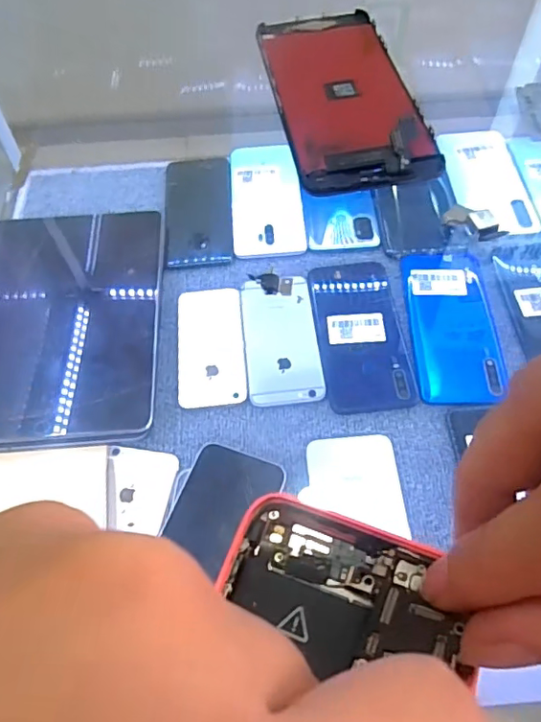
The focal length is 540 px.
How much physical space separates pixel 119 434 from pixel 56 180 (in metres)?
0.353

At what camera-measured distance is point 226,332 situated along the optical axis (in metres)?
0.498

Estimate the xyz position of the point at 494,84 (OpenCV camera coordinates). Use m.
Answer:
(0.640, -0.788, 1.521)

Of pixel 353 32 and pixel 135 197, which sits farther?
pixel 135 197

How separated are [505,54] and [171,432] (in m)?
1.505

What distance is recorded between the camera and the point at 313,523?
0.139 metres

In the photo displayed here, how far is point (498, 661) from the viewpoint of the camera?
0.353 feet

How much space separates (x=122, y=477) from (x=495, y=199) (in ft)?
1.505

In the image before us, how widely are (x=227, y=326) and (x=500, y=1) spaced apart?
1428 mm

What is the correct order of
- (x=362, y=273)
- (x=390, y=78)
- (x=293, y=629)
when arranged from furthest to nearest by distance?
(x=362, y=273) → (x=390, y=78) → (x=293, y=629)

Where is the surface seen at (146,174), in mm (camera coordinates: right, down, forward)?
(-141, -212, 611)

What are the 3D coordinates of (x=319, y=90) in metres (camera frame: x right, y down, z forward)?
(0.021, -0.116, 0.230)

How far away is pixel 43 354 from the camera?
0.731m

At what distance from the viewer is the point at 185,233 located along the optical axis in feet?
1.859

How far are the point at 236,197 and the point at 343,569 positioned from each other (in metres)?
0.506

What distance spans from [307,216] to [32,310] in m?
0.364

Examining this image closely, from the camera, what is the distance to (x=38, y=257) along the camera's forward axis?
2.221ft

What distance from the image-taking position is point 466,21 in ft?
4.767

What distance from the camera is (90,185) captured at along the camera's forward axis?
0.613 m

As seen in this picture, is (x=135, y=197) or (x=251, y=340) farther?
(x=135, y=197)

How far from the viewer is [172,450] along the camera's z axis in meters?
0.450

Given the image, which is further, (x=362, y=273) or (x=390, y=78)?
(x=362, y=273)

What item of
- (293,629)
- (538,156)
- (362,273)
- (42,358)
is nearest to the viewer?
(293,629)
